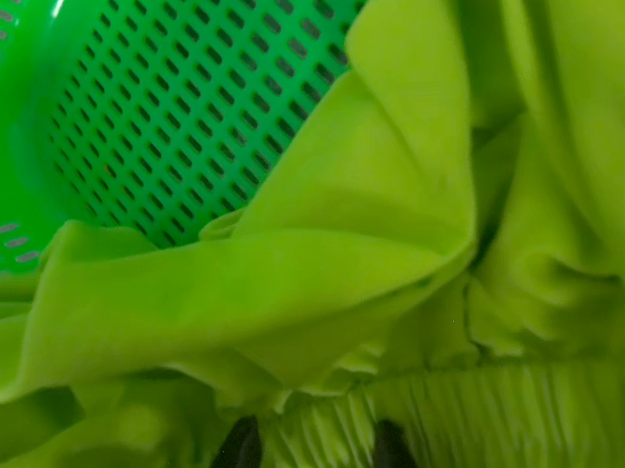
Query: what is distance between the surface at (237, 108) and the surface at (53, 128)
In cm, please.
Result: Best guess: 8.8 cm.
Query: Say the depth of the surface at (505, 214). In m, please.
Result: Roughly 0.077 m.
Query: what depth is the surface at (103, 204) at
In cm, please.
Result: Around 16.3 cm.
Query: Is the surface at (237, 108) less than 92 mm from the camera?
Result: No.
